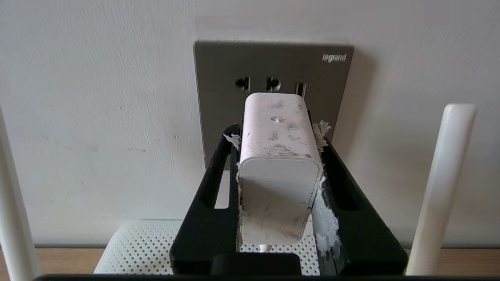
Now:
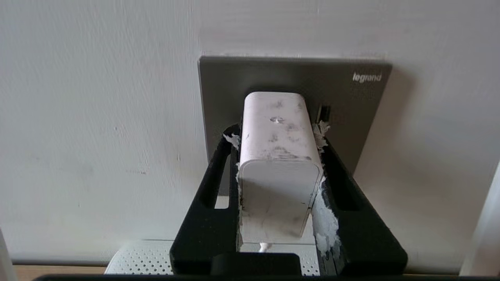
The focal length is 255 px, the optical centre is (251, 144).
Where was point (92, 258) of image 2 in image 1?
[92, 241]
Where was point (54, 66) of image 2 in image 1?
[69, 51]
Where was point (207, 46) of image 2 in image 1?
[201, 32]
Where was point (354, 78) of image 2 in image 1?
[324, 58]
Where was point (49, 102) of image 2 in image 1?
[62, 84]
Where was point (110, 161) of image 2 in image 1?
[114, 140]
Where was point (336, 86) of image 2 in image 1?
[309, 65]
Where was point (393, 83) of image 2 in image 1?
[357, 64]
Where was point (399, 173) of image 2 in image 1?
[370, 147]
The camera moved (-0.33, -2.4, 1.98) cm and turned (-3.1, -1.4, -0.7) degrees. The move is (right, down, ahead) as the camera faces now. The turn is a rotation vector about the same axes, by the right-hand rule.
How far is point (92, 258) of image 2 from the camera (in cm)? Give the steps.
In image 1: (92, 241)
Lens distortion: small
Corrected for the turn = (92, 241) rotated by (3.1, 1.4, 0.7) degrees = (102, 222)
Parallax in y = 222 - 258 = -36 px
Pixels from centre = 222 - 144 = 78 px
Depth = (focal length · move down - pixels from centre · move ahead) / parallax = (255 · (-2.4) - 78 · 1.98) / (-36) = (-612 - 154.44) / (-36) = -766.44 / (-36) = 21.3 cm
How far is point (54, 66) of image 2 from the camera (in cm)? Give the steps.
In image 1: (69, 51)
Lens distortion: small
Corrected for the turn = (69, 51) rotated by (3.1, 1.4, 0.7) degrees = (76, 35)
Parallax in y = 35 - 66 = -31 px
Pixels from centre = 35 - 144 = -109 px
Depth = (focal length · move down - pixels from centre · move ahead) / parallax = (255 · (-2.4) - (-109) · 1.98) / (-31) = (-612 - (-215.82)) / (-31) = -396.18 / (-31) = 12.8 cm
